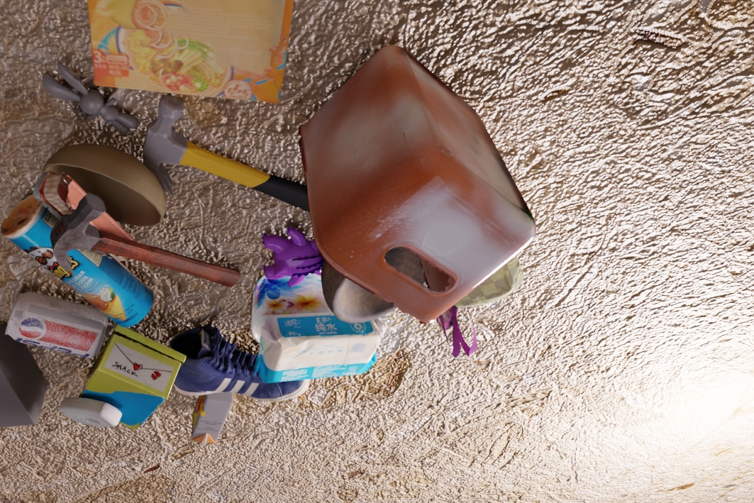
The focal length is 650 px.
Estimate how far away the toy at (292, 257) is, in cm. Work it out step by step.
Opposite edges: (264, 267), (321, 266)
Physical size parallel to the image plane ≈ 8.2 cm
Size in pixels = √((321 - 264)² + (267 - 266)²) = 57 px
Depth = focal length × physical size / size in pixels = 650 × 8.2 / 57 = 93.5 cm
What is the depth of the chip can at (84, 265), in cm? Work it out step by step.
Opposite edges: (11, 210), (146, 315)
Physical size parallel to the image plane ≈ 23.7 cm
Size in pixels = √((146 - 11)² + (315 - 210)²) = 171 px
Depth = focal length × physical size / size in pixels = 650 × 23.7 / 171 = 90.1 cm
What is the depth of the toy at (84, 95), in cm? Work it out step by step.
Opposite edges: (45, 73), (129, 131)
Physical size parallel to the image plane ≈ 11.8 cm
Size in pixels = √((129 - 45)² + (131 - 73)²) = 102 px
Depth = focal length × physical size / size in pixels = 650 × 11.8 / 102 = 75.2 cm
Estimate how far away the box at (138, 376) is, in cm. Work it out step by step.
Opposite edges: (159, 342), (119, 422)
Physical size parallel to the image plane ≈ 14.4 cm
Size in pixels = √((159 - 119)² + (422 - 342)²) = 89 px
Depth = focal length × physical size / size in pixels = 650 × 14.4 / 89 = 105.2 cm
